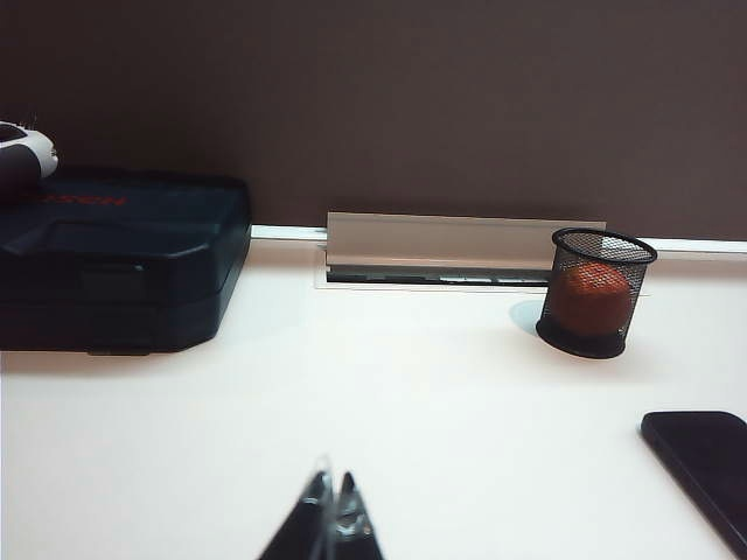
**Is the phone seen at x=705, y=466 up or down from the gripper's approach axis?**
down

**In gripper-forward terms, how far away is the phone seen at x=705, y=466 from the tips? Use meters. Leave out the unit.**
0.183

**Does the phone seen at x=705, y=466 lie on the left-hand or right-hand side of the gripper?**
right

